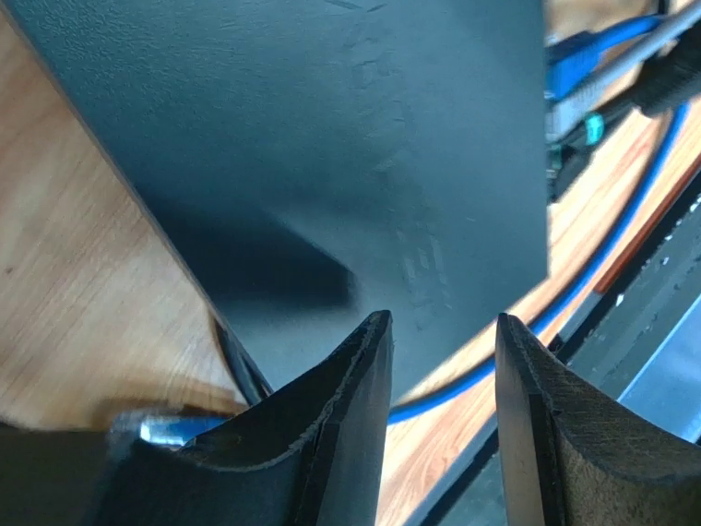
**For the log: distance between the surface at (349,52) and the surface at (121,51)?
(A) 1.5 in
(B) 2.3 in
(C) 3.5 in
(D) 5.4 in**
A

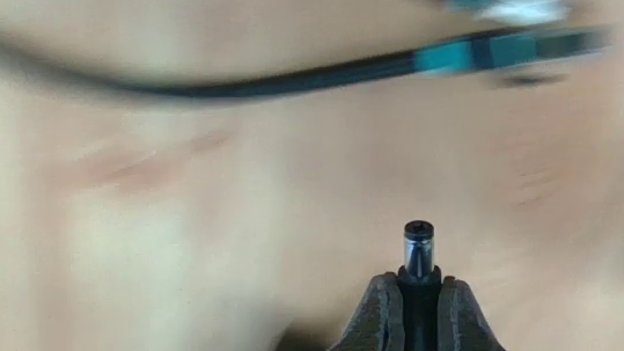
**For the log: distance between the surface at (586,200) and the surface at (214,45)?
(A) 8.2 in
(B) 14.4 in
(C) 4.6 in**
C

